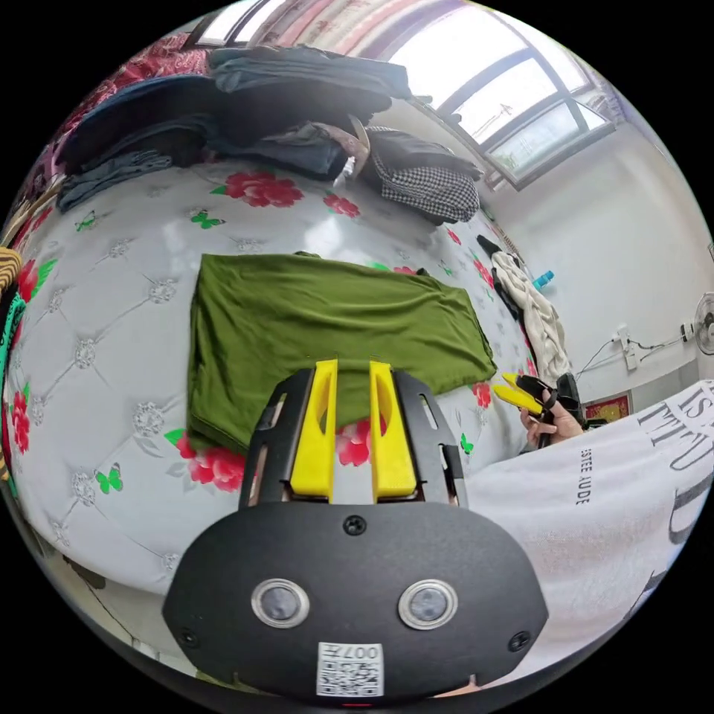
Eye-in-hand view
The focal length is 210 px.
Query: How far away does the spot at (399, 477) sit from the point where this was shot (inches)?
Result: 2.6 in
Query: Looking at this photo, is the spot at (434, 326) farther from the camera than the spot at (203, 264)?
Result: yes
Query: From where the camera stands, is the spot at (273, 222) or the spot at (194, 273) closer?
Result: the spot at (194, 273)
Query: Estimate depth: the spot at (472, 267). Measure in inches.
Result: 26.8 in
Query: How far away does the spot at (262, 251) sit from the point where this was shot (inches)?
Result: 10.4 in
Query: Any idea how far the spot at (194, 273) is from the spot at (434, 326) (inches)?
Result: 16.0 in
